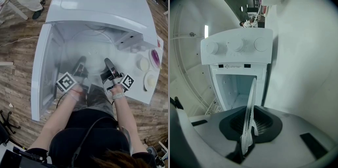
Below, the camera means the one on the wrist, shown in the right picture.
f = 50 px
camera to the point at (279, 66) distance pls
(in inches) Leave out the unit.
4.6

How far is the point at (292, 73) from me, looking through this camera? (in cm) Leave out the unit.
7.2

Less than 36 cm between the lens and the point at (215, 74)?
yes

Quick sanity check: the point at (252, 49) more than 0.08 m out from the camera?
yes

